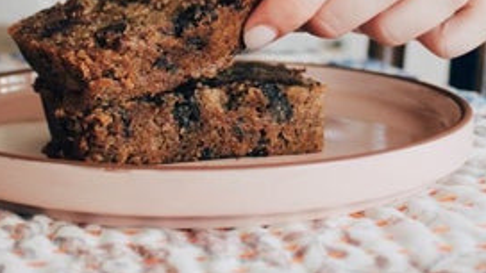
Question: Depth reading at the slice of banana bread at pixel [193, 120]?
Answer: I'd say 0.53 meters.

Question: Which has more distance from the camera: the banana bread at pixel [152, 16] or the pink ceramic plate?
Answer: The banana bread is the more distant one.

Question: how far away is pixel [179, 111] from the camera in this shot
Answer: Roughly 0.53 meters.

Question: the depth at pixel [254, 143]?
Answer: 0.54 meters from the camera.

